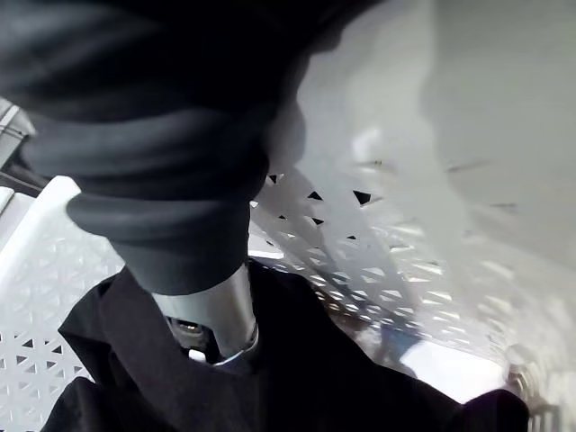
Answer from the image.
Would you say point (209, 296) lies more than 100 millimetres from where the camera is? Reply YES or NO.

NO

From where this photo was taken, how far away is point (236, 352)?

8.7 centimetres

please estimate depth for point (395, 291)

12.9 centimetres

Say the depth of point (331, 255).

11.9 centimetres

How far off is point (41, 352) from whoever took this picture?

17.9 centimetres

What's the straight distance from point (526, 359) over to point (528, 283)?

6.6 centimetres

